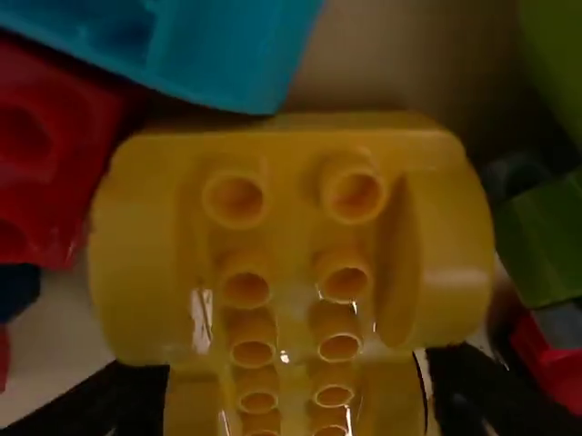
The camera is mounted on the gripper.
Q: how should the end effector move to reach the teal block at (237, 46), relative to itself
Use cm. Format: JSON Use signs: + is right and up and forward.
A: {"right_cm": -0.8, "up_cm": 7.3, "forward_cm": -2.1}
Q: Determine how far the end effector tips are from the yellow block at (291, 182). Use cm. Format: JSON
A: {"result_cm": 5.6}
